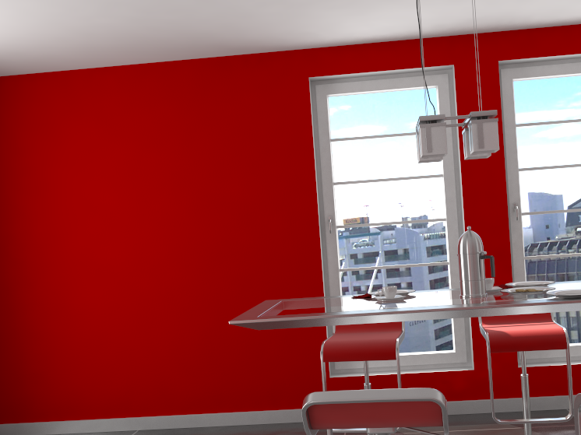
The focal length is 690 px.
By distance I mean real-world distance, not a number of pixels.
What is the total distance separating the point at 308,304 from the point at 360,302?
225 millimetres

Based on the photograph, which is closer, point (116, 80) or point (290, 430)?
point (290, 430)

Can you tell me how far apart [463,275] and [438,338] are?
2181 millimetres

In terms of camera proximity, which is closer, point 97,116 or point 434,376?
point 434,376

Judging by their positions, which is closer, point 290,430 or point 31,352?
point 290,430

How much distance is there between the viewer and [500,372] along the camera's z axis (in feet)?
15.2

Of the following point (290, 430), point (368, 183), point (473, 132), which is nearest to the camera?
point (473, 132)

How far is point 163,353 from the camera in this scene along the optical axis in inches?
195

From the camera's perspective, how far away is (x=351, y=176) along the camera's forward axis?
4.92 m

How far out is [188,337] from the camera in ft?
16.1

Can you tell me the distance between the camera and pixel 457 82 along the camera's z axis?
4715mm

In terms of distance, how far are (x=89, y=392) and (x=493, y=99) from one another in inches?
138

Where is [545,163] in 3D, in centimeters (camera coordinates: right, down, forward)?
(178, -38, 475)

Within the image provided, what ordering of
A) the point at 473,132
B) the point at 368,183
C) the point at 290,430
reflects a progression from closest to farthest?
the point at 473,132 → the point at 290,430 → the point at 368,183

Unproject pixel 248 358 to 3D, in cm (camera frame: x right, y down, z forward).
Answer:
(-29, 100, 486)

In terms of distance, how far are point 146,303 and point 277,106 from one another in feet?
5.51

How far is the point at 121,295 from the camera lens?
4.99 metres

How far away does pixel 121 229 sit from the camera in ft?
16.4

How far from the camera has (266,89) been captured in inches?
193

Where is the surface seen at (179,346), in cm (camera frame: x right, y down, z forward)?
(-79, 92, 493)

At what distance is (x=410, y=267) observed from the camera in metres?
4.85

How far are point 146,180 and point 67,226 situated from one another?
0.66m

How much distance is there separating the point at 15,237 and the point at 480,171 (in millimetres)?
3345
